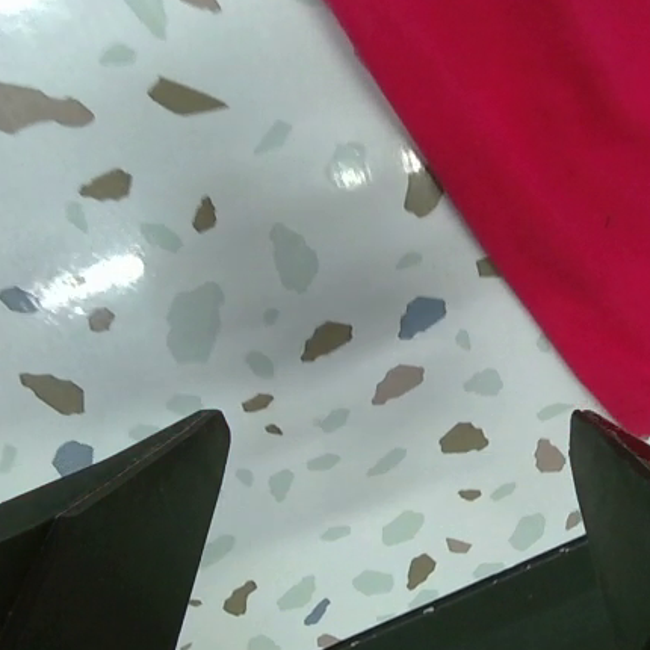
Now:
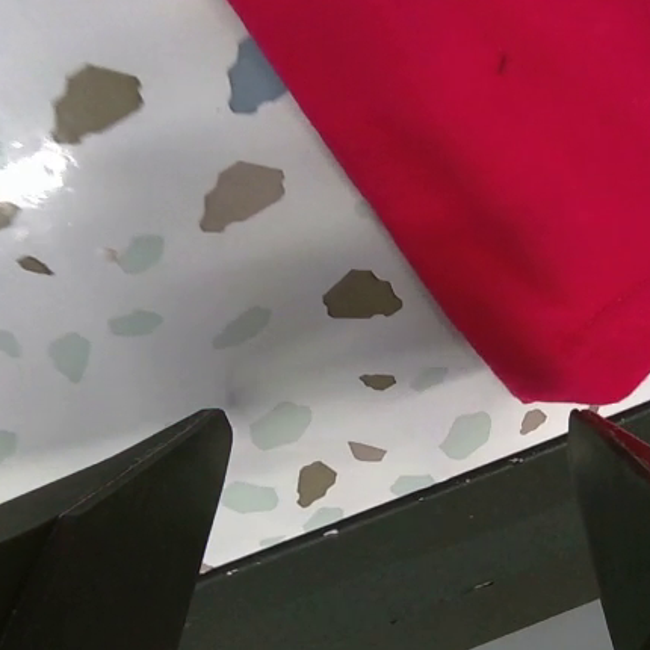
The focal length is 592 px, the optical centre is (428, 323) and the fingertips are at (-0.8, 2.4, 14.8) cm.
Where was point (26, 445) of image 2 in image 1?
[240, 544]
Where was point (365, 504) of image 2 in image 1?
[454, 586]
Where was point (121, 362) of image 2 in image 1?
[310, 487]
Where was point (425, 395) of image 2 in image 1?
[500, 502]
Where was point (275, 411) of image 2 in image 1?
[400, 517]
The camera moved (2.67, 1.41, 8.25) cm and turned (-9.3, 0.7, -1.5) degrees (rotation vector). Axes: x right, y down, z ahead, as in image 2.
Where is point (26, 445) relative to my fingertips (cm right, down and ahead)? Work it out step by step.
Match in image 1: (240, 544)
Lens distortion: small
Without the rotation = (240, 544) rotated by (9.3, -0.7, 1.5) degrees = (236, 436)
Shift in x = 236 − 26 = 210 px
Pixels from centre = 236 − 428 = -192 px
Depth = (focal length × move right − pixels from centre × move ahead) ÷ shift = (592 × 2.67 − (-192) × 8.25) ÷ 210 = (1580.64 − (-1584)) ÷ 210 = 3164.64 ÷ 210 = 15.1 cm
Right of the camera = (x − centre x) × depth ÷ focal length = (26 − 428) × 15.1 ÷ 592 = -10.3 cm
Down from the camera = (y − centre y) × depth ÷ focal length = (445 − 323) × 15.1 ÷ 592 = 3.1 cm
Offset = (right, down, depth) − fingertips = (-10.3, 3.1, 15.1) − (-0.8, 2.4, 14.8) = (-9.5, 0.7, 0.3) cm
Is that point where the fingertips would close? no
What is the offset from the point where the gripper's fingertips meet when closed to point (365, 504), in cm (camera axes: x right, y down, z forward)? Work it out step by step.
Match in image 1: (454, 586)
Lens distortion: small
Without the rotation = (454, 586) rotated by (9.3, -0.7, 1.5) degrees = (440, 478)
Shift in x = 440 − 365 = 75 px
Pixels from centre = 440 − 428 = 12 px
Depth = (focal length × move right − pixels from centre × move ahead) ÷ shift = (592 × 2.67 − 12 × 8.25) ÷ 75 = (1580.64 − 99) ÷ 75 = 1481.64 ÷ 75 = 19.8 cm
Right of the camera = (x − centre x) × depth ÷ focal length = (365 − 428) × 19.8 ÷ 592 = -2.1 cm
Down from the camera = (y − centre y) × depth ÷ focal length = (504 − 323) × 19.8 ÷ 592 = 6.1 cm
Offset = (right, down, depth) − fingertips = (-2.1, 6.1, 19.8) − (-0.8, 2.4, 14.8) = (-1.3, 3.7, 5.0) cm
Is that point where the fingertips would close? no
